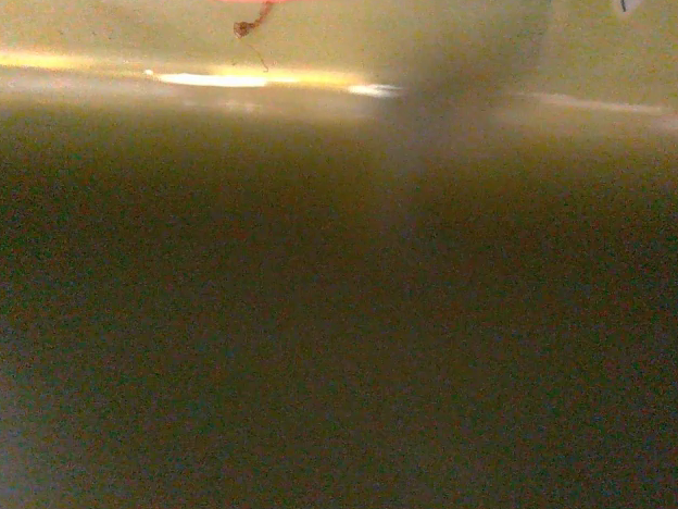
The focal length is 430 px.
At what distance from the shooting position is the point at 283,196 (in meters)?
0.060

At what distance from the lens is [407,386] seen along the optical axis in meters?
0.055

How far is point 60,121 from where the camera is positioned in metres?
0.062

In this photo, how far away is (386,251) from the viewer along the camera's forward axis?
59 mm

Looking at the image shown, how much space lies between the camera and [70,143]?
6.1 cm

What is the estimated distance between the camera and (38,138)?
6.1cm

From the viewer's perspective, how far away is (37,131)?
6.1 cm
